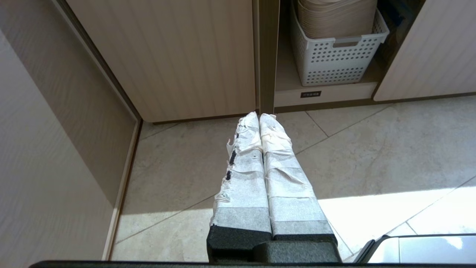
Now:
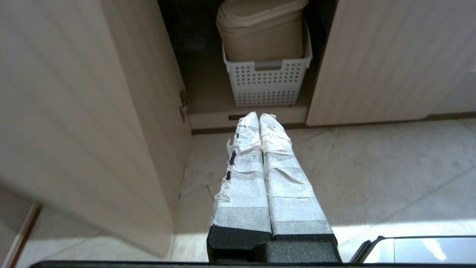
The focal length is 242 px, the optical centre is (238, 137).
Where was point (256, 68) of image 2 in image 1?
[333, 45]
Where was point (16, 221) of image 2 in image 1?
[112, 196]
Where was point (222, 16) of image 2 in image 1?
out of view
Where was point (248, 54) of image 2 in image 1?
[328, 31]
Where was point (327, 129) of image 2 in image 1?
[389, 105]
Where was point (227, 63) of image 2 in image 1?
[308, 40]
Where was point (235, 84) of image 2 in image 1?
[309, 62]
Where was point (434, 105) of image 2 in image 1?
out of view
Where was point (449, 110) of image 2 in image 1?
out of view
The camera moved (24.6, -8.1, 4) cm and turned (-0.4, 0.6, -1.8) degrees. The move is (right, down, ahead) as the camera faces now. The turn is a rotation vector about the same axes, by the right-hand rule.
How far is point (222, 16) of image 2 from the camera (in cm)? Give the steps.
In image 1: out of view, so can't triangulate
Depth ≈ 63.1 cm
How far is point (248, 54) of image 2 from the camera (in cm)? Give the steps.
In image 1: (328, 31)
Lens distortion: small
Corrected for the turn = (328, 31) rotated by (0.4, -0.6, 1.8) degrees = (329, 32)
Parallax in x = 329 - 248 = 81 px
Pixels from centre = 329 - 238 = 91 px
Depth = (focal length · move right - pixels from centre · move ahead) / parallax = (242 · 24.6 - 91 · 4) / 81 = (5953.2 - 364) / 81 = 5589.2 / 81 = 69.0 cm
